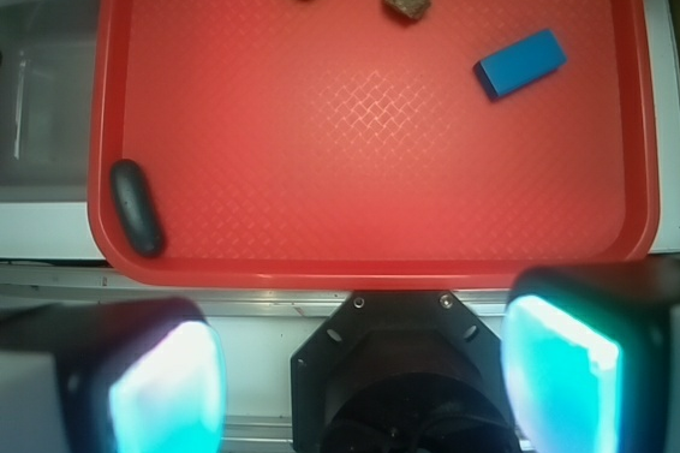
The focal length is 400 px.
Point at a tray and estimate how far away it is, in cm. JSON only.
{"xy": [362, 167], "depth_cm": 28.8}
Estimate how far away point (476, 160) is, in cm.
29.2
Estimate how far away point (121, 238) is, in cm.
26.9
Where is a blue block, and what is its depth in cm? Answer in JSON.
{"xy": [519, 61], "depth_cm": 28.4}
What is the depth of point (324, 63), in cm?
29.2
